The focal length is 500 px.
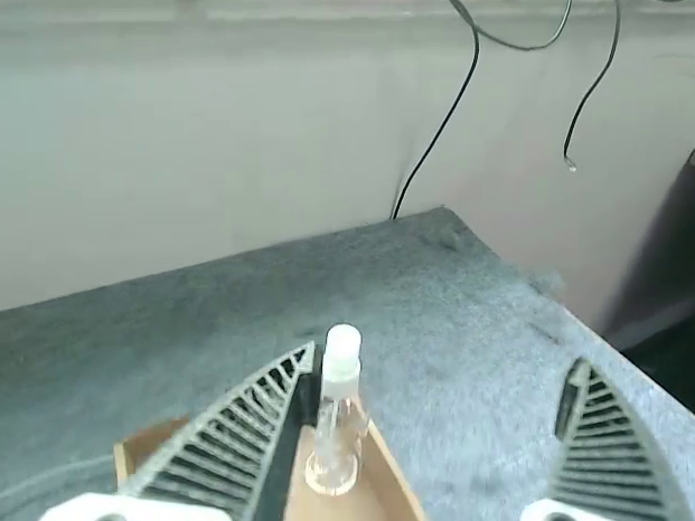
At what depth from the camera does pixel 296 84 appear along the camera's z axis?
1.483ft

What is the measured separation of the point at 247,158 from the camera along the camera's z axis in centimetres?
47.4

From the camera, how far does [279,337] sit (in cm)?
45.2

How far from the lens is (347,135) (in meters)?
0.51

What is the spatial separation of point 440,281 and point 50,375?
0.36 metres

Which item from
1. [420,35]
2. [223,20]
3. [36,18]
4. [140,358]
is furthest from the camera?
[420,35]

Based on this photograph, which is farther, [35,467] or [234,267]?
[234,267]

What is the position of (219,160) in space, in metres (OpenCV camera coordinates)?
(-0.116, -0.091, 0.463)

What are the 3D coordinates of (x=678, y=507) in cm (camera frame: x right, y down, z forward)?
(5.1, 3.8, 7.5)

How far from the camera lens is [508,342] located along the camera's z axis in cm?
46.7

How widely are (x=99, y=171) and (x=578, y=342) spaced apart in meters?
0.45

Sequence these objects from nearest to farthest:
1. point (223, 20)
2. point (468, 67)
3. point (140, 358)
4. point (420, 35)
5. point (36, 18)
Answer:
point (36, 18) < point (223, 20) < point (140, 358) < point (420, 35) < point (468, 67)

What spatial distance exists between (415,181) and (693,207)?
0.72m

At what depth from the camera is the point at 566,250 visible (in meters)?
0.87

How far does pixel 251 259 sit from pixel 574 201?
53.3cm

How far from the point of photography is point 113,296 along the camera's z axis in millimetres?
477

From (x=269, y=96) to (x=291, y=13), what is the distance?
75 millimetres

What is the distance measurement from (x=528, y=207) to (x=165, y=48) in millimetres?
541

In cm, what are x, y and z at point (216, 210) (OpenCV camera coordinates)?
(-12.7, -4.8, 49.4)

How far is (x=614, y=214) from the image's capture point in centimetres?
87.0

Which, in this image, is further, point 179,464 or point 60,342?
point 60,342

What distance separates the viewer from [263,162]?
0.49 metres

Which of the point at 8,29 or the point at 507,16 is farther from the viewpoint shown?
the point at 507,16
